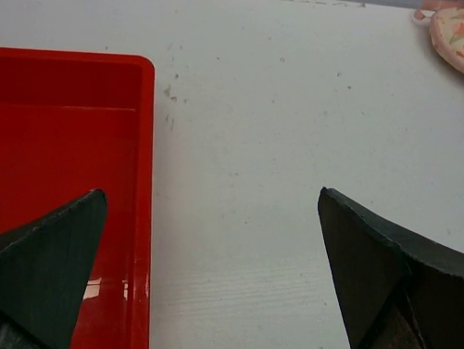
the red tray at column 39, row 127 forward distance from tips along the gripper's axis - 7.7 in.
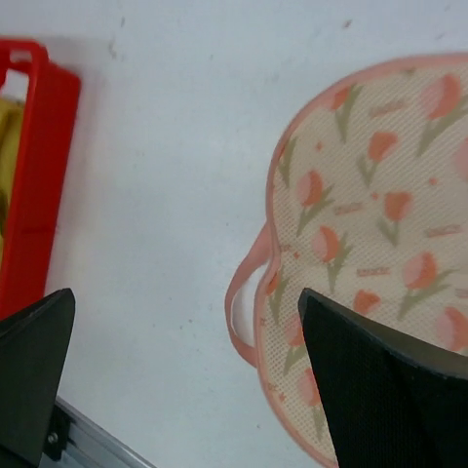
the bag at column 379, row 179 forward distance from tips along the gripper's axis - 5.1 in.
